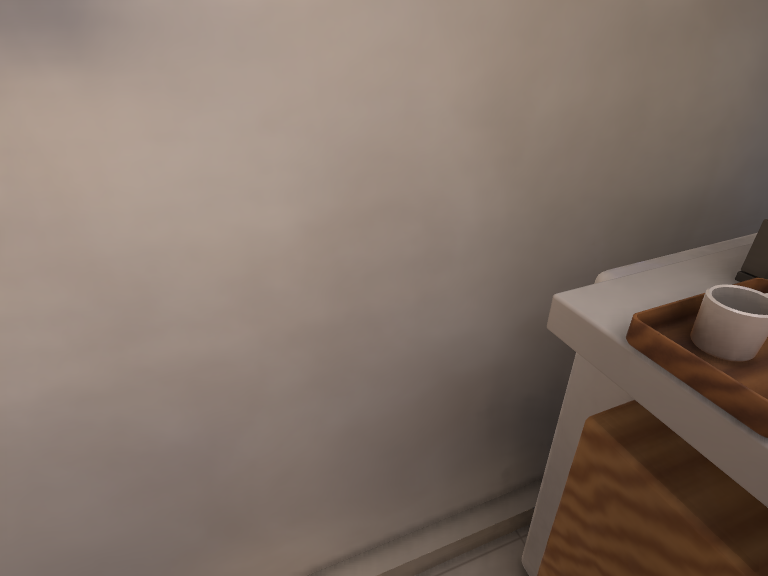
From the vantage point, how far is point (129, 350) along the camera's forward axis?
0.552m

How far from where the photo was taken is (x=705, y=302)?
0.356 meters

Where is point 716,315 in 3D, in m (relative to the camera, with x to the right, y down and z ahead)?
(0.280, 0.023, 0.345)

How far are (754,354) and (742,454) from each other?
9.3 centimetres

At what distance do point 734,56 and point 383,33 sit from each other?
62.6 cm

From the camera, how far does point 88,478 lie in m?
0.625

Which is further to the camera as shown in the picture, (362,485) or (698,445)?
(362,485)

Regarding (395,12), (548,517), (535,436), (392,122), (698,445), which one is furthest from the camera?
(535,436)

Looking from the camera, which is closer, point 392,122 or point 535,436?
point 392,122

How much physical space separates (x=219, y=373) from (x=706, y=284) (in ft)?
2.139

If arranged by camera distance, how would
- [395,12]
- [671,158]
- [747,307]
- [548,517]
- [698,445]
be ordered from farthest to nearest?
[548,517] > [671,158] > [395,12] > [747,307] > [698,445]

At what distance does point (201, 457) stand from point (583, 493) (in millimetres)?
585

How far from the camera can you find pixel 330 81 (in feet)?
1.588

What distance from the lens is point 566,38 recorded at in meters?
0.563

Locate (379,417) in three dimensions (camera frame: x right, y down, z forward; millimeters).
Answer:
(-9, 251, 794)

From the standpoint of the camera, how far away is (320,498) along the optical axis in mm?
847

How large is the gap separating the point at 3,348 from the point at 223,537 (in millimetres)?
533

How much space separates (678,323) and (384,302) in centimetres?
39.1

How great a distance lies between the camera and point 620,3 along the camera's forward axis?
1.860ft

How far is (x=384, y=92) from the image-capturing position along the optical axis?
20.14 inches

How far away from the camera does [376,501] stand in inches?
36.35

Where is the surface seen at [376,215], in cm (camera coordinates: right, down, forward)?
(-1.1, -10.4, 58.8)

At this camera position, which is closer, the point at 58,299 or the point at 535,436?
the point at 58,299
